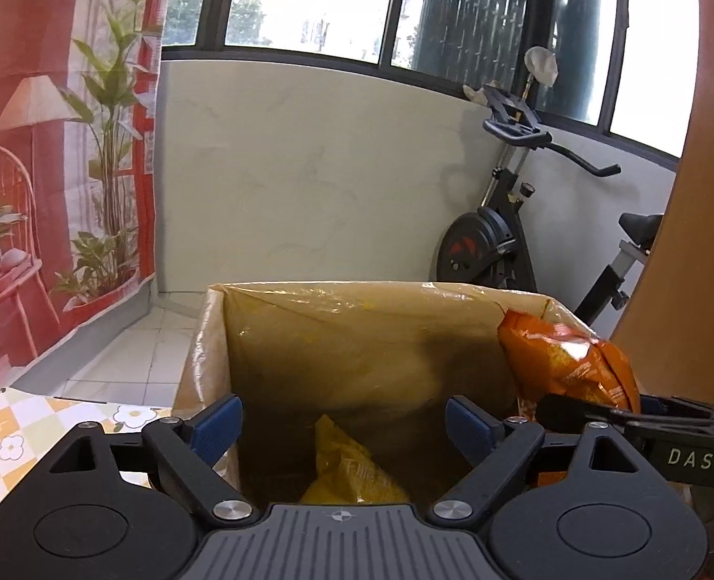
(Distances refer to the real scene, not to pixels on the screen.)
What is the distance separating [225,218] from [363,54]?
893mm

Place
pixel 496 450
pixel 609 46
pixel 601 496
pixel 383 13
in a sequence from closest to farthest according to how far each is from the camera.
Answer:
pixel 601 496, pixel 496 450, pixel 609 46, pixel 383 13

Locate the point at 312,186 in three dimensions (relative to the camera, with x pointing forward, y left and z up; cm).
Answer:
(134.4, 16.3, 38.6)

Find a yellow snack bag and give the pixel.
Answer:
[349, 473]

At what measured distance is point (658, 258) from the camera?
0.394m

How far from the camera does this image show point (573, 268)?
3.651 feet

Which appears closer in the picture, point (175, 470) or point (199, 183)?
point (175, 470)

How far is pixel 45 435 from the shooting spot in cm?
27.2

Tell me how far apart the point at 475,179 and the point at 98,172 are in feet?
4.660

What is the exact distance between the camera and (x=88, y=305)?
83.6 centimetres

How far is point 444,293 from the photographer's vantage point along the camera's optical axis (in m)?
0.256

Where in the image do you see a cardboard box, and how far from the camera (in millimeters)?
(349, 318), 244 millimeters

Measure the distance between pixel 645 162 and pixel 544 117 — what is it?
558mm

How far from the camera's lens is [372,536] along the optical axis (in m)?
0.050

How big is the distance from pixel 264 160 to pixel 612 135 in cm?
125.8

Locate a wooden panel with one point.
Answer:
(699, 223)

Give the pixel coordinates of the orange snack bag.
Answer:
(564, 364)

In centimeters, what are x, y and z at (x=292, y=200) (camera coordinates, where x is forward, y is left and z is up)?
(134.5, 23.8, 33.2)

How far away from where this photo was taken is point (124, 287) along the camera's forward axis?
38.72 inches

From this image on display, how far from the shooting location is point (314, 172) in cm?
132.2

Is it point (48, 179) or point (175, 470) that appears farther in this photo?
point (48, 179)

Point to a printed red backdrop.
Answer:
[24,149]
